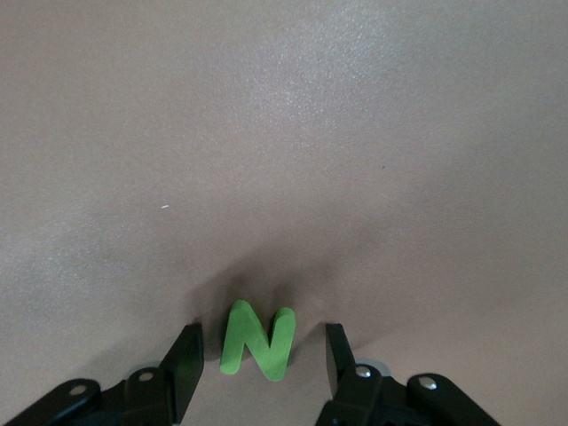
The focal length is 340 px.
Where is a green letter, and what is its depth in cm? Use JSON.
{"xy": [245, 330], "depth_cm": 14.8}
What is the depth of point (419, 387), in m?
0.10
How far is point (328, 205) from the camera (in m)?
0.15
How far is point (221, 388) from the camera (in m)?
0.16
